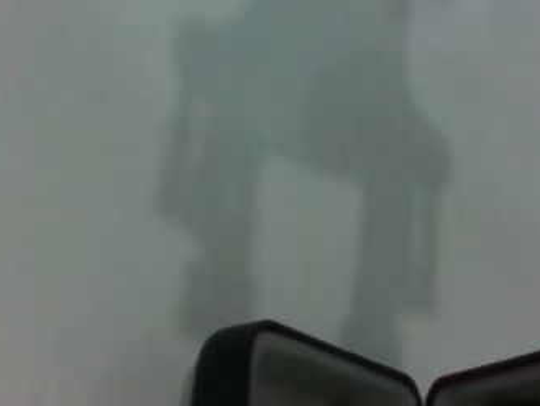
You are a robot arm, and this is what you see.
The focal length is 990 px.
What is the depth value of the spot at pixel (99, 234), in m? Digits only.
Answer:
0.241
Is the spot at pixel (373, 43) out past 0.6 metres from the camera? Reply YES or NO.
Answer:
NO
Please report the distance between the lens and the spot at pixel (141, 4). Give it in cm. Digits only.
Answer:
26.3
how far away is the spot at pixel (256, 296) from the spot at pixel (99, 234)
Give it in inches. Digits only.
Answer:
1.8
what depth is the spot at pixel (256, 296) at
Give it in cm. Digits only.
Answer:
26.1
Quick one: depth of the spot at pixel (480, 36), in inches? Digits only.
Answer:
13.2
